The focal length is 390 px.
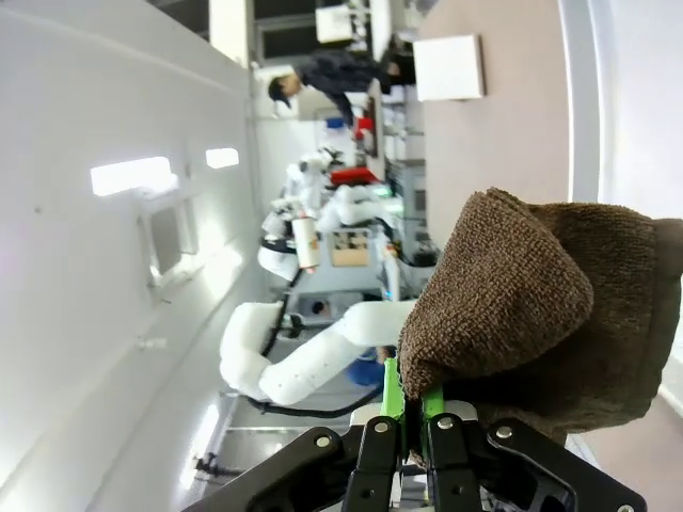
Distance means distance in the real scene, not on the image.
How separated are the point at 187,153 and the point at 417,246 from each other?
7.907 feet

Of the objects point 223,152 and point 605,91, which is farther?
point 223,152

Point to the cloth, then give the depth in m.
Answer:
(534, 308), 0.095 m

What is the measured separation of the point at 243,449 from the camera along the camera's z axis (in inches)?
135.81

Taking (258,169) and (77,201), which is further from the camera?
(258,169)

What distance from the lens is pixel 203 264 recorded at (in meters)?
3.73

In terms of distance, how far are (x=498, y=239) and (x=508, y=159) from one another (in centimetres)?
45.0

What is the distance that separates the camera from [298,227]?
787 millimetres

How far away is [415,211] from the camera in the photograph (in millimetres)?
2282

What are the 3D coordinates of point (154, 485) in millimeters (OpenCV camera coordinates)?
(-1316, 1582, 2302)

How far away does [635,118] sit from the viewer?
22.1cm

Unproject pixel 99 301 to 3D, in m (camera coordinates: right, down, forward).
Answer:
(-1.432, 0.205, 2.063)

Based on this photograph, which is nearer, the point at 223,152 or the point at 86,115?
the point at 86,115

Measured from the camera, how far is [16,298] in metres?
1.37

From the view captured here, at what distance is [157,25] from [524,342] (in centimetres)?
368.1

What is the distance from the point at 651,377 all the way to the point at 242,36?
20.014 ft

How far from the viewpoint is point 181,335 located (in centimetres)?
316.7

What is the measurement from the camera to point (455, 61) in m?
0.54
